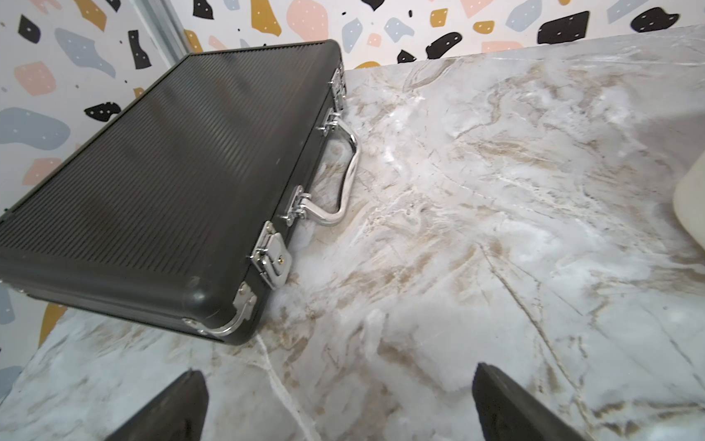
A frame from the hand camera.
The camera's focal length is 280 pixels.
From the camera's point of view, which is nearer: the flat black case at pixel (x=154, y=189) or the spot at (x=113, y=140)?
flat black case at pixel (x=154, y=189)
If I'm looking through this camera, how far away is the spot at (x=547, y=86)? [inches]
12.4
Who's farther from the camera here, the spot at (x=544, y=390) or the spot at (x=281, y=291)?
spot at (x=281, y=291)
How far into the scene is the spot at (x=509, y=231), counting from the camera? [inches]
8.2
Which is at less depth: the spot at (x=181, y=392) or the spot at (x=359, y=307)?
spot at (x=181, y=392)
How far does the spot at (x=544, y=390) sit from the flat black case at pixel (x=154, y=189)? [inches]
10.2
